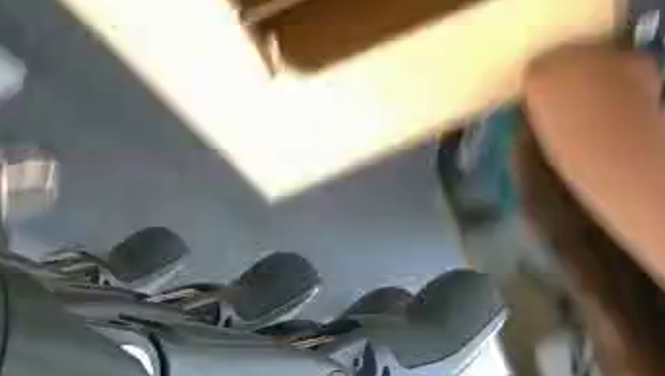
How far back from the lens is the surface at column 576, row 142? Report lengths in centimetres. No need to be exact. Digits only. 64
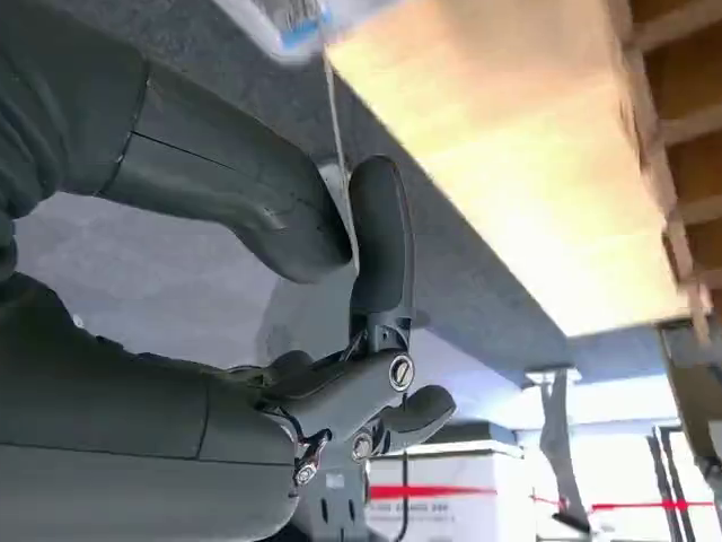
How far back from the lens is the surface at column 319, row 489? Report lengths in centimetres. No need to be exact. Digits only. 109
